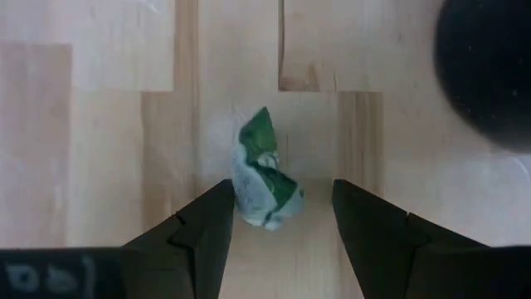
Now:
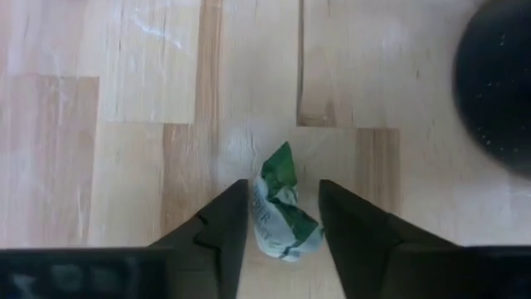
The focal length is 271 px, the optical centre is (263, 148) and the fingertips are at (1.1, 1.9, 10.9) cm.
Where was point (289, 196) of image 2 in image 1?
[270, 161]
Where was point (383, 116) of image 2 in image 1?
[366, 80]
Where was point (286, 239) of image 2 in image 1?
[267, 204]
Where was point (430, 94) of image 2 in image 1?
[412, 58]
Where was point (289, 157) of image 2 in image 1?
[269, 122]
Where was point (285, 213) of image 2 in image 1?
[265, 177]
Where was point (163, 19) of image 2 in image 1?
out of view
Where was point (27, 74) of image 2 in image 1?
out of view
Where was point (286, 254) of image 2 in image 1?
[268, 220]
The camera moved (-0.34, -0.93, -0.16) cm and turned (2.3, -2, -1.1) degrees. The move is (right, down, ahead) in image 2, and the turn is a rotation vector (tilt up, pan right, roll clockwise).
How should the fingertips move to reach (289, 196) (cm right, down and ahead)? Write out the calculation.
In image 1: (270, 161)
Lens distortion: small
Corrected for the turn = (270, 161) rotated by (-2.3, 2, 1.1) degrees = (279, 172)
Shift in y = 172 − 196 = -24 px
Pixels from centre = 172 − 148 = 24 px
Depth = (focal length × move down − pixels from centre × move ahead) / shift = (271 × (-0.93) − 24 × (-0.16)) / (-24) = (-252.03 − (-3.84)) / (-24) = -248.19 / (-24) = 10.3 cm
Right of the camera = (x − centre x) × depth / focal length = (289 − 263) × 10.3 / 271 = 1.0 cm
Down from the camera = (y − centre y) × depth / focal length = (196 − 148) × 10.3 / 271 = 1.8 cm
From the fingertips = (right, down, depth) − fingertips = (1.0, 1.8, 10.3) − (1.1, 1.9, 10.9) = (-0.1, -0.1, -0.6) cm
If I closed now, would that point be between the fingertips? yes
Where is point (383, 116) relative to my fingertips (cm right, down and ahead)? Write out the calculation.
In image 1: (366, 80)
Lens distortion: small
Corrected for the turn = (366, 80) rotated by (-2.3, 2, 1.1) degrees = (377, 93)
Shift in y = 93 − 116 = -23 px
Pixels from centre = 93 − 148 = -55 px
Depth = (focal length × move down − pixels from centre × move ahead) / shift = (271 × (-0.93) − (-55) × (-0.16)) / (-23) = (-252.03 − 8.8) / (-23) = -260.83 / (-23) = 11.3 cm
Right of the camera = (x − centre x) × depth / focal length = (383 − 263) × 11.3 / 271 = 5.0 cm
Down from the camera = (y − centre y) × depth / focal length = (116 − 148) × 11.3 / 271 = -1.3 cm
From the fingertips = (right, down, depth) − fingertips = (5.0, -1.3, 11.3) − (1.1, 1.9, 10.9) = (3.9, -3.2, 0.4) cm
If I closed now, would that point be between the fingertips? no
